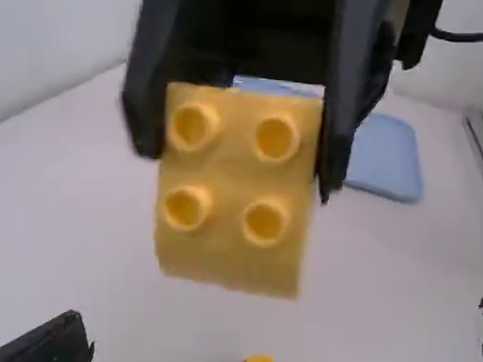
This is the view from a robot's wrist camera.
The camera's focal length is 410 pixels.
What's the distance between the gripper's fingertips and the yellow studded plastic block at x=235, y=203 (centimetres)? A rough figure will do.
4 centimetres

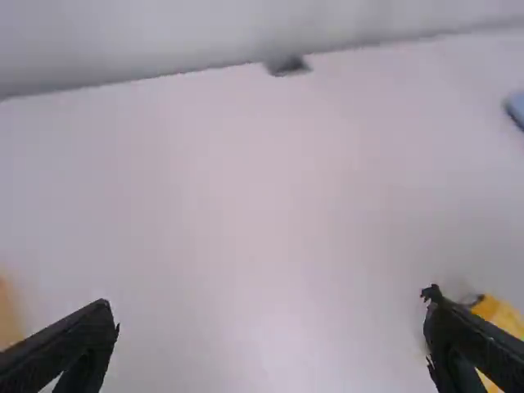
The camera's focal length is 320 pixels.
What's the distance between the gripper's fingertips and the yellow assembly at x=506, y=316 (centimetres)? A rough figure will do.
30 centimetres

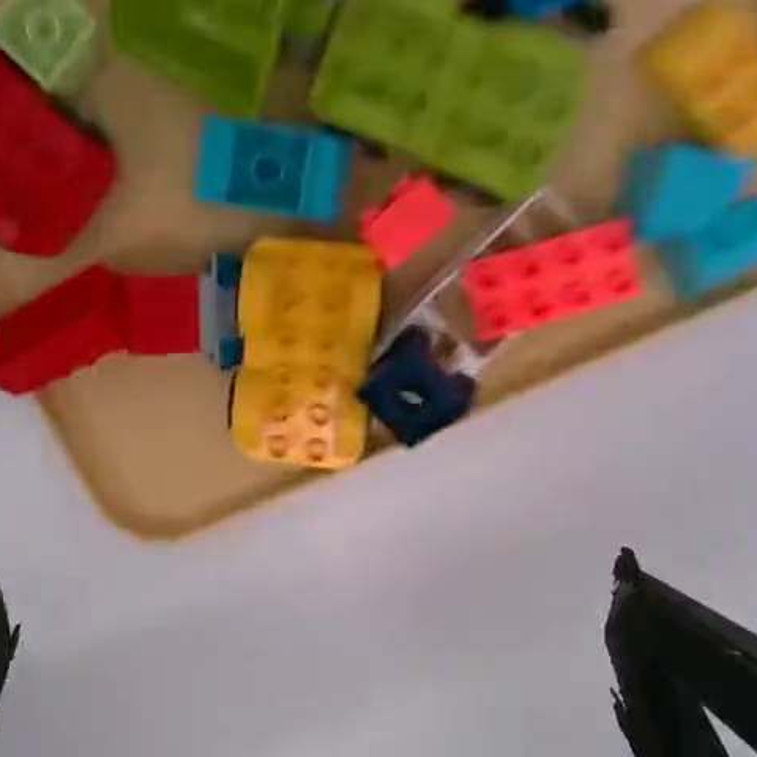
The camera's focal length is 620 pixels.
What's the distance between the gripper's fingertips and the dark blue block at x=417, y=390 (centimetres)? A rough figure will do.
15 centimetres

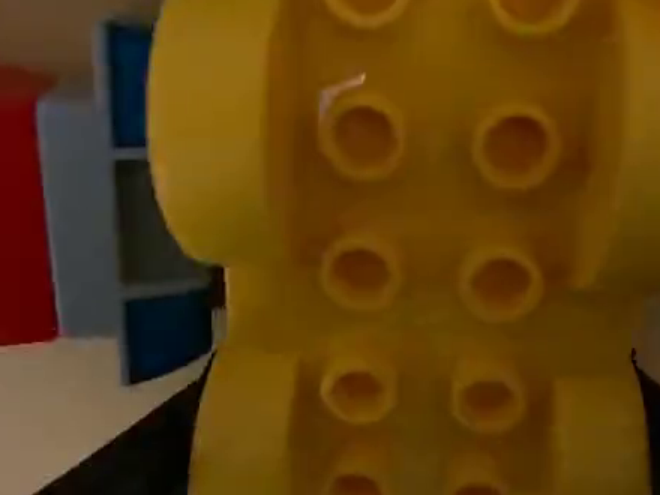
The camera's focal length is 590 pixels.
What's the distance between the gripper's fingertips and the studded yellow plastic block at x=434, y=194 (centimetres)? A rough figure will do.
4 centimetres

